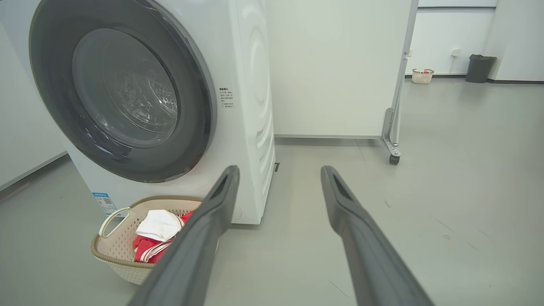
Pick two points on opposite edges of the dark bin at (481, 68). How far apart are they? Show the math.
Actual span: about 22.0 cm
Edge pixels: (469, 67), (490, 70)
Span in the image = sqrt((490 - 469)^2 + (70 - 67)^2) = 21 px
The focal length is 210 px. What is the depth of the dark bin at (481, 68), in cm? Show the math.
Depth = focal length * actual span / span in the image = 210 * 22.0 / 21 = 220.0 cm
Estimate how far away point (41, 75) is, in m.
0.488
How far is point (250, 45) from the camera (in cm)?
55.7
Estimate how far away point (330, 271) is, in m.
0.581
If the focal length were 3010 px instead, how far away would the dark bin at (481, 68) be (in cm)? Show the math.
Depth = focal length * actual span / span in the image = 3010 * 22.0 / 21 = 3153.3 cm
